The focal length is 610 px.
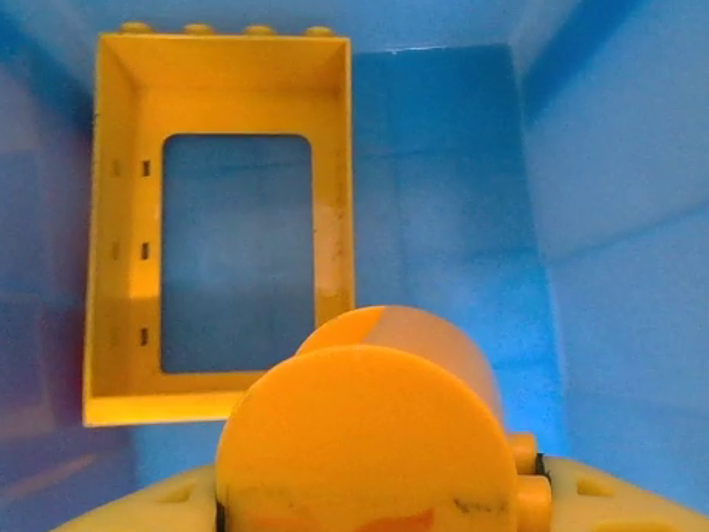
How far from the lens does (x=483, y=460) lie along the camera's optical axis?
0.206ft

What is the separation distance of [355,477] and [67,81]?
135 mm

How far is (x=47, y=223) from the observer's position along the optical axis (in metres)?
0.137

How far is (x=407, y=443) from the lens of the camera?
6.4 centimetres

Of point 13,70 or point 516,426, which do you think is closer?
point 13,70

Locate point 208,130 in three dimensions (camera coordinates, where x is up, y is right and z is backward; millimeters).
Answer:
(40, -43, -180)

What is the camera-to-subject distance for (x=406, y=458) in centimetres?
6.4

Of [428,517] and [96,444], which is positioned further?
[96,444]

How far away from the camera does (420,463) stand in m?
0.064

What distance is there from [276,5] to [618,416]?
0.449 ft

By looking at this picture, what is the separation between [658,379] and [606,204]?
0.140ft

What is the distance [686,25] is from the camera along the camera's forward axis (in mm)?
108

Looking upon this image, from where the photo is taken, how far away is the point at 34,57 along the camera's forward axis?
139 mm

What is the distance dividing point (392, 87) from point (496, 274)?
2.60 inches

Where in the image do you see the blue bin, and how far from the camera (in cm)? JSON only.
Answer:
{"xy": [646, 129], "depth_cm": 12.4}

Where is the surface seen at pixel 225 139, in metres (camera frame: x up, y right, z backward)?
(0.038, -0.039, -0.182)

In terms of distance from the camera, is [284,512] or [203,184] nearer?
[284,512]

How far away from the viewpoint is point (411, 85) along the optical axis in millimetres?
188
